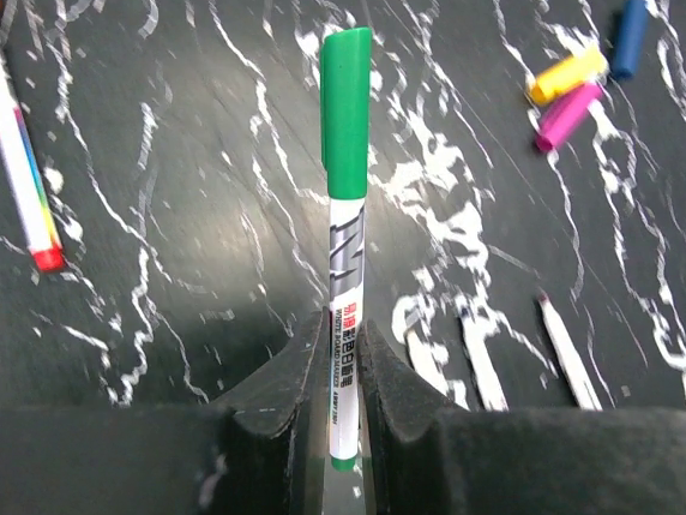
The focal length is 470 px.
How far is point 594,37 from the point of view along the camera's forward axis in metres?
0.251

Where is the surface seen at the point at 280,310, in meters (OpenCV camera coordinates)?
(-0.028, 0.023, 0.208)

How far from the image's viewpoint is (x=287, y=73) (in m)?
0.215

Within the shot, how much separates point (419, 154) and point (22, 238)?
174 millimetres

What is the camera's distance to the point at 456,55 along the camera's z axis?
233 millimetres

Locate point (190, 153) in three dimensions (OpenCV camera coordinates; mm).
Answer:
(-66, -45, 204)

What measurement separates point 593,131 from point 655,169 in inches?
1.71

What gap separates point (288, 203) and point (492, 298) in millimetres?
108

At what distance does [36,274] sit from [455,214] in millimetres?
184

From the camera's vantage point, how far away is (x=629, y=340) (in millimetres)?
244

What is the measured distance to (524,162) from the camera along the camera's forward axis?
9.35 inches

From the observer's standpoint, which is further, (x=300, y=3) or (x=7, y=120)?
(x=300, y=3)

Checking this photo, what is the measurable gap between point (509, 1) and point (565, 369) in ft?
0.618

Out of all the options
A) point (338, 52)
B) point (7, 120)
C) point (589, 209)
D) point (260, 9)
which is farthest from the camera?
point (589, 209)

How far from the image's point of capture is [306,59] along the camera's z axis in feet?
0.714

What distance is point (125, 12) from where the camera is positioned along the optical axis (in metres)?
0.203

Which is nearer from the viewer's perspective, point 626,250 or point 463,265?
point 463,265

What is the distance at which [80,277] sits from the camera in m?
0.192

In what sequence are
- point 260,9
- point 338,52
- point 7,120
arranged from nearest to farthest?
point 338,52 < point 7,120 < point 260,9

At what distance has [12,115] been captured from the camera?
0.182 metres

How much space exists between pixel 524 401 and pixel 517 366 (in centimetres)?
1.8

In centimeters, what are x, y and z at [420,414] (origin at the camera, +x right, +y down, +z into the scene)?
(1.3, 2.5, 7.5)

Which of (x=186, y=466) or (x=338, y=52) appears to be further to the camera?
(x=338, y=52)
